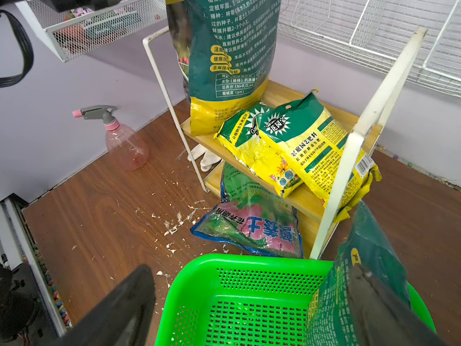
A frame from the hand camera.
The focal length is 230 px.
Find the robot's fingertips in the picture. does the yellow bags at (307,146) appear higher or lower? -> Higher
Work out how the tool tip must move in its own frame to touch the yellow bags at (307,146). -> Right: 7.2 cm; down: 4.2 cm; forward: 20.1 cm
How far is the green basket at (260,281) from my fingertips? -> 34.5 cm
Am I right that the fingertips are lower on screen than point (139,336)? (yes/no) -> No
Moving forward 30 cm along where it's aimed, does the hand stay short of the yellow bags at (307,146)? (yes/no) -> No
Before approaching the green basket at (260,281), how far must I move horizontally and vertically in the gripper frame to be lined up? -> Right: 1.8 cm; down: 28.2 cm
